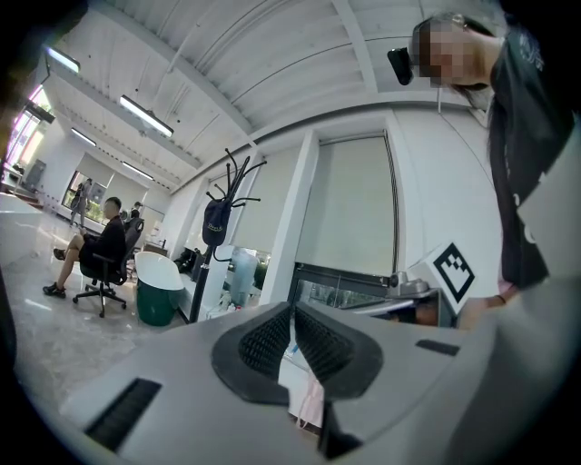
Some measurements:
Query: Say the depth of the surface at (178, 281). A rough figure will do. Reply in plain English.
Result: 1.5m or so.
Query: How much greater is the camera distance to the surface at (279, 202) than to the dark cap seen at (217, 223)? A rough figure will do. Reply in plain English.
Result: Roughly 0.8m farther from the camera.
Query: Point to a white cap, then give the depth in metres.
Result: I can't find the white cap in this picture.
